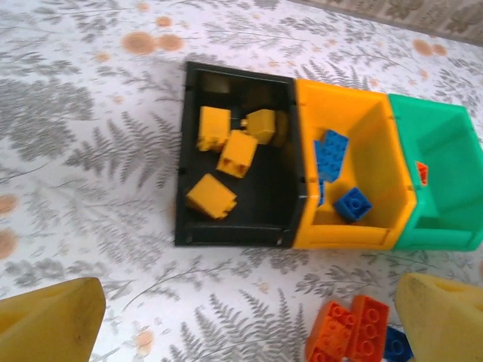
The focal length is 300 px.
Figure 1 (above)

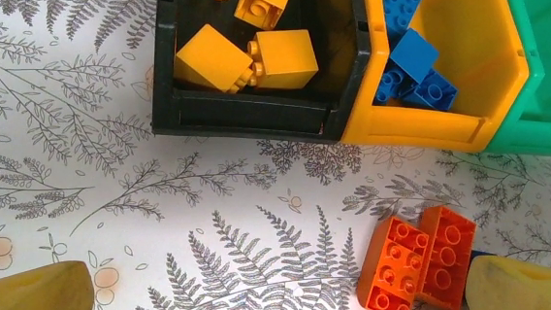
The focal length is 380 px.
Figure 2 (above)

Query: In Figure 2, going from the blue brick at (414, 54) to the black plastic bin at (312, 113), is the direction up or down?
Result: down
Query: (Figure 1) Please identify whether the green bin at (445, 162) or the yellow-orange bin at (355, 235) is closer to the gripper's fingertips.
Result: the yellow-orange bin
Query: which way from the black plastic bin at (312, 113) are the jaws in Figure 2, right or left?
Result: left
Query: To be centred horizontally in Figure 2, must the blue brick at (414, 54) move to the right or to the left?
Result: left
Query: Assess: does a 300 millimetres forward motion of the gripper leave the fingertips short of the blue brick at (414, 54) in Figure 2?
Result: nope
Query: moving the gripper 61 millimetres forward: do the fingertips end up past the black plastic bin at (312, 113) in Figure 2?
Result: nope
